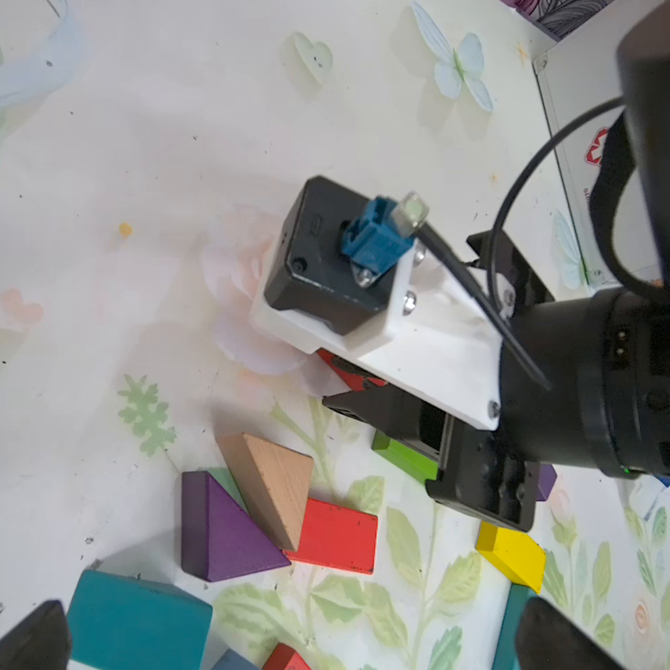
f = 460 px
Input: Which way is the purple triangle near x=228, y=547 from the gripper, left or right?
Output: left
Input: Which way is the tan triangle near x=274, y=471 from the gripper, left or right?
Output: left
Input: Report the distance the purple triangle near x=228, y=547 lies ahead of the fingertips along the gripper's heading. A rough figure will do.
Output: roughly 3 in
